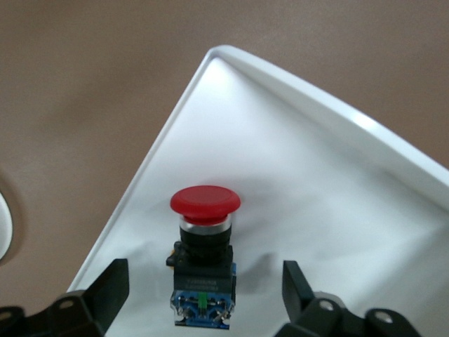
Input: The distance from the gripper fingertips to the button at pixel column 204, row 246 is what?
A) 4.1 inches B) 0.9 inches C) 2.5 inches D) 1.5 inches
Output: B
